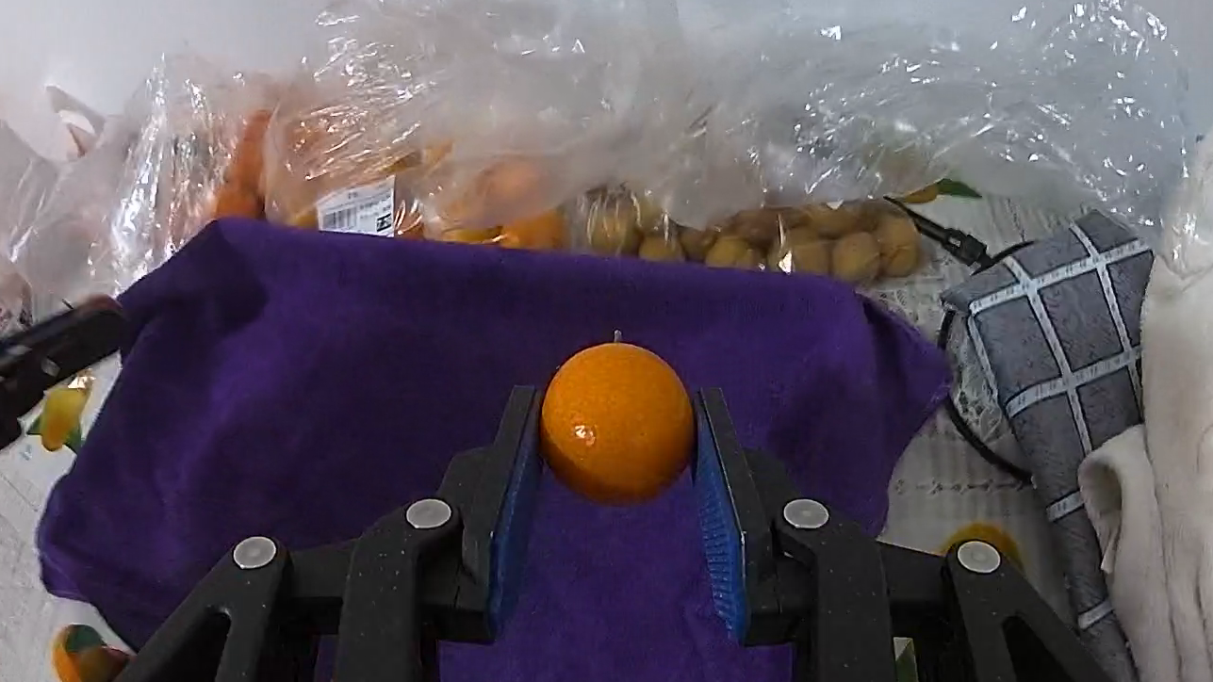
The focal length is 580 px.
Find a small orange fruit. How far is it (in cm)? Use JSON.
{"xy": [617, 416], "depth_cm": 10.1}
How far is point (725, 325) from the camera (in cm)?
22.2
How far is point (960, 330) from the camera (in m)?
0.23
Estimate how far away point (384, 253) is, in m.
0.25
